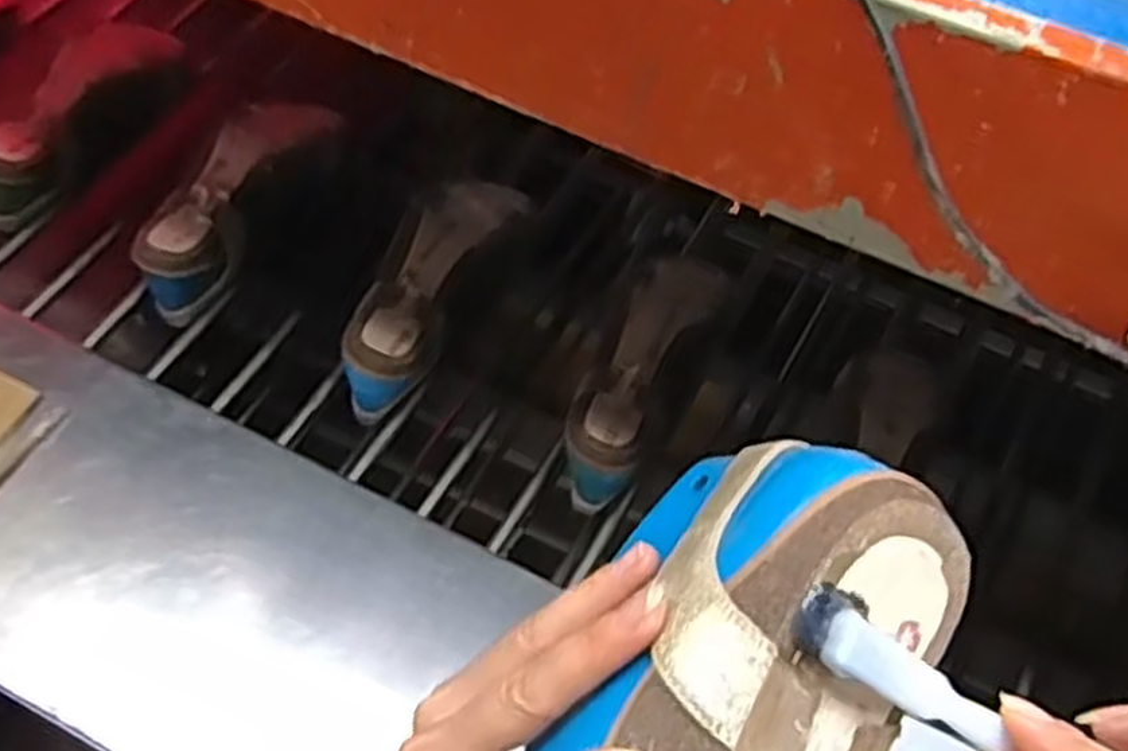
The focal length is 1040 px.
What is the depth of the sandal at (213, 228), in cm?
90.8
